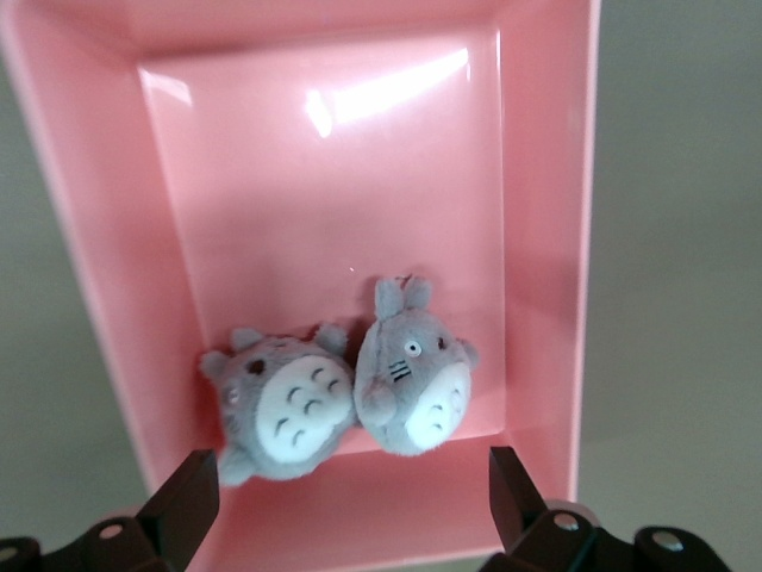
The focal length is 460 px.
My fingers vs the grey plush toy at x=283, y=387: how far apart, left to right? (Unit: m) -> left by 0.050
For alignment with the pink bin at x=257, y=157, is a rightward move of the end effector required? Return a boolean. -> false
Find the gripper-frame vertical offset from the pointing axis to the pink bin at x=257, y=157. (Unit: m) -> up by 0.126
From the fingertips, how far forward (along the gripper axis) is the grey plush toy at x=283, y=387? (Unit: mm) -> 120
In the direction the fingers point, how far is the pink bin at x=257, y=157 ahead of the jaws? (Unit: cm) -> 14.4
